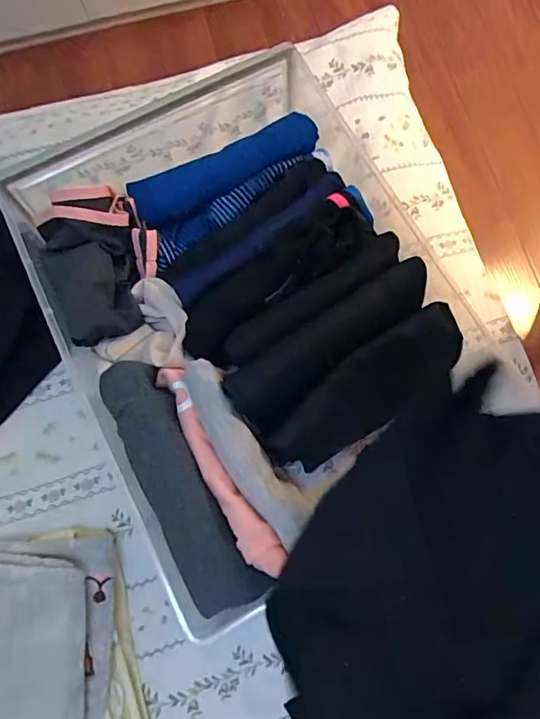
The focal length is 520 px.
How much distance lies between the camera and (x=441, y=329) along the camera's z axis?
1.465ft

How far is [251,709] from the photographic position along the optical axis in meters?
0.464

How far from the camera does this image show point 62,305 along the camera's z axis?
456 millimetres

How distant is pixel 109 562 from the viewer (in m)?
0.472

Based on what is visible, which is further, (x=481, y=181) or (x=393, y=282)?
(x=481, y=181)

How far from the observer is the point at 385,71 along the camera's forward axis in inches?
25.38

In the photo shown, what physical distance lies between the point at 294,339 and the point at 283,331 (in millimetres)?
11

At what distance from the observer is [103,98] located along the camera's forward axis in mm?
642

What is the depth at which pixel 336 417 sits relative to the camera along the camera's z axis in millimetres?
448

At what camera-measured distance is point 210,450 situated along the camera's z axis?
1.377ft

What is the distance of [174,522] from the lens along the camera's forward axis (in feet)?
1.316

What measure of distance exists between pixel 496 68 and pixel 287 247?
1.232 metres

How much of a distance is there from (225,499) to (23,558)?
0.652ft

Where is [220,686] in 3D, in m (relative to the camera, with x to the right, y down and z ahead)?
(-0.046, 0.299, 0.472)

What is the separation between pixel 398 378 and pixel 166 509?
0.221 m

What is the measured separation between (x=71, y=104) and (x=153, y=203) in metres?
0.217

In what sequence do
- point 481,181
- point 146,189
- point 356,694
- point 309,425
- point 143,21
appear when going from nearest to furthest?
point 356,694 → point 309,425 → point 146,189 → point 143,21 → point 481,181

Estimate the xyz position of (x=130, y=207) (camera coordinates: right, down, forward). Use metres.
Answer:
(-0.141, -0.154, 0.523)

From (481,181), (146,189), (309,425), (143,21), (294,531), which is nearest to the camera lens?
(294,531)

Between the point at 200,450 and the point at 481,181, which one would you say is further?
the point at 481,181

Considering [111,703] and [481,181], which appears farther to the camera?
[481,181]

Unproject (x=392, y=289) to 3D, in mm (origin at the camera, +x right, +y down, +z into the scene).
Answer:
(105, -60, 444)

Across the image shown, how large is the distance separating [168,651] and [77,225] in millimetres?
408
